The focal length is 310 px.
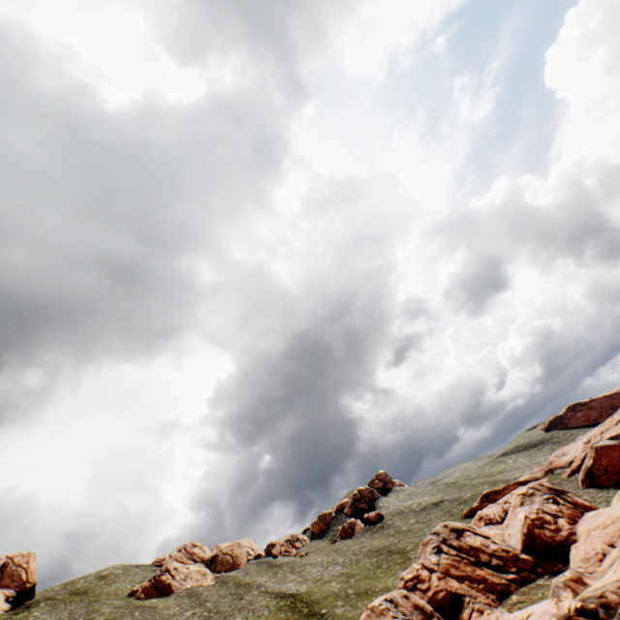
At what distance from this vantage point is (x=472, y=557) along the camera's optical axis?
127 feet

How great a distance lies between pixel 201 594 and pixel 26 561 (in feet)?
150

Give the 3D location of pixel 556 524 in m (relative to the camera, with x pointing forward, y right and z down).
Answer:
(40.19, 31.96, 27.82)

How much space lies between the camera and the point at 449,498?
246 ft

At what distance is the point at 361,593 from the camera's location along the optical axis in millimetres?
48156

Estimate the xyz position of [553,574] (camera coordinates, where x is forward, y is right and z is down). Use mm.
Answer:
(34938, 27459, 29861)

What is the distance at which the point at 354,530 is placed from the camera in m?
79.4

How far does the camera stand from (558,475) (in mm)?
61844

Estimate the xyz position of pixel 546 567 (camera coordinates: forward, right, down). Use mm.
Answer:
(36156, 27626, 29998)

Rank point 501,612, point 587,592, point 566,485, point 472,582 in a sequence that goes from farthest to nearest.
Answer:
point 566,485 > point 472,582 > point 501,612 > point 587,592

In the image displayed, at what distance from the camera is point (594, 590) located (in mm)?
26219

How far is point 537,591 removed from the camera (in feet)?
109

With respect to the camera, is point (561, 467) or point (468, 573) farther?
point (561, 467)

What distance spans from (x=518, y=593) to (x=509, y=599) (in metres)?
1.30

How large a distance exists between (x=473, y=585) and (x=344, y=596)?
901 inches

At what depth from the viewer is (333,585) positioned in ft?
175

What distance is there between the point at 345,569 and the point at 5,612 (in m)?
69.3

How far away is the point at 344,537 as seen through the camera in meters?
79.4

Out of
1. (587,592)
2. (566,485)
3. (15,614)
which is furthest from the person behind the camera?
(15,614)

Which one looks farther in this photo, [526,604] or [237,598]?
[237,598]

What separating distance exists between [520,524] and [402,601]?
2008cm

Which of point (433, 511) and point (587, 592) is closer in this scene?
point (587, 592)

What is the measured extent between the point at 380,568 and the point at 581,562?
3369 centimetres
